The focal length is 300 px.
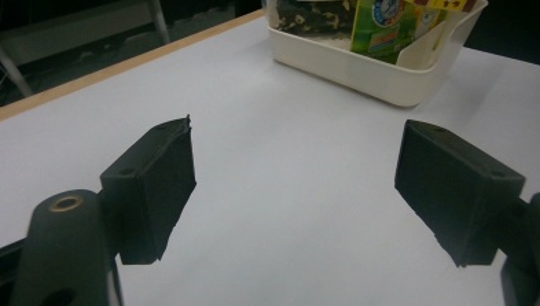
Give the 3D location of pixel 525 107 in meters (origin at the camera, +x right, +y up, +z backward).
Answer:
(0.295, 0.052, -0.335)

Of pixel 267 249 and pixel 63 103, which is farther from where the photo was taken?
pixel 63 103

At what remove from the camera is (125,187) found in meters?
0.075

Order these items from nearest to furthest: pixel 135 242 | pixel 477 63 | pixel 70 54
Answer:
pixel 135 242 < pixel 477 63 < pixel 70 54

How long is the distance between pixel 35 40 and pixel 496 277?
1811 millimetres

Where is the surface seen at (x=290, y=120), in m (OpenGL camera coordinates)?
(0.023, 0.037, -0.330)

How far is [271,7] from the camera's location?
390 millimetres

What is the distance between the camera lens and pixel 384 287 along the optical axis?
194mm

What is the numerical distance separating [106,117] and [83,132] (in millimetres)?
31

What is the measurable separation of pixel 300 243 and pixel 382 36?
243mm

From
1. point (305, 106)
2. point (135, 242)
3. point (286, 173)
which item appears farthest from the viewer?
point (305, 106)

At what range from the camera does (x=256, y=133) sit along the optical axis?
1.033 feet

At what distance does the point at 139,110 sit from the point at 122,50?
1942mm

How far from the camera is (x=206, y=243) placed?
222 mm

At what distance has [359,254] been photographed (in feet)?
0.694

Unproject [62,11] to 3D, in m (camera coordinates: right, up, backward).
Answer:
(-1.119, 0.765, -1.620)

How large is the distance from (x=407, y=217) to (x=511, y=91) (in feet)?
0.868

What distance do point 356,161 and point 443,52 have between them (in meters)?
0.146

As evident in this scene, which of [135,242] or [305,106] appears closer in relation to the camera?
[135,242]

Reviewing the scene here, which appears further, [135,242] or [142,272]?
[142,272]

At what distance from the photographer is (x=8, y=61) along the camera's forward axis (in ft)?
4.325

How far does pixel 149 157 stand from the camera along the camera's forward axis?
0.083 meters

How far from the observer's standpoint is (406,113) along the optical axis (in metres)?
0.334
